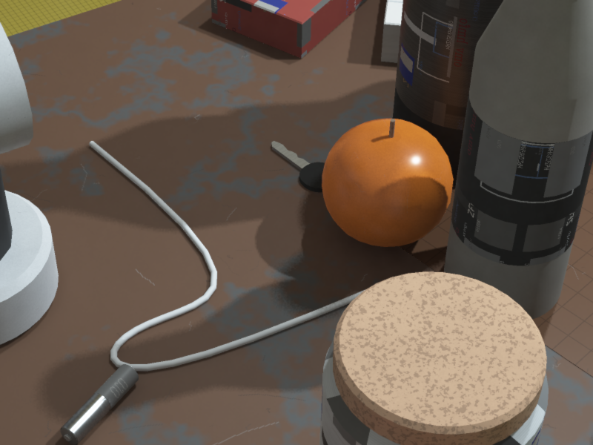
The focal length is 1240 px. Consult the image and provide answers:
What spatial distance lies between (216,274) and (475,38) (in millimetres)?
175

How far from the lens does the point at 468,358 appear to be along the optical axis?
1.505 feet

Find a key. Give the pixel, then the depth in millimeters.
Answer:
(306, 168), 686 millimeters

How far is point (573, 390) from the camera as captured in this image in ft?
1.902

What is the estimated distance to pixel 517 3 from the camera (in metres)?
0.509

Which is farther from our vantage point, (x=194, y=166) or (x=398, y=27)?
(x=398, y=27)

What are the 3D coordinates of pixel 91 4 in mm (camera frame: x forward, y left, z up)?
(2025, 336, 356)

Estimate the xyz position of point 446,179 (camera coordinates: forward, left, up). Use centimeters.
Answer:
(61.9, -7.5, 2.1)

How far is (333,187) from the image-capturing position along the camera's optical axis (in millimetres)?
619

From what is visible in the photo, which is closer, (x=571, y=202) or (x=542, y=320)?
(x=571, y=202)

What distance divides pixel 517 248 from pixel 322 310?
10.2 centimetres

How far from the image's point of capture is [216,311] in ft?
2.008

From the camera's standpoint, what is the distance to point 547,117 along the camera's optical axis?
52.1cm

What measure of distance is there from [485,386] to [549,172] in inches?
5.12

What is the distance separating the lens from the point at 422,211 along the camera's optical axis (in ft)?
2.004

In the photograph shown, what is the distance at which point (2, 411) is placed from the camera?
56.5 centimetres

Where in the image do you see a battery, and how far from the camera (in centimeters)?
(99,404), 55.7 centimeters

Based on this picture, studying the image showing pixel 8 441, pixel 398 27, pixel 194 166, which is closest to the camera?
pixel 8 441

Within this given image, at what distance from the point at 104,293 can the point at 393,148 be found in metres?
0.161
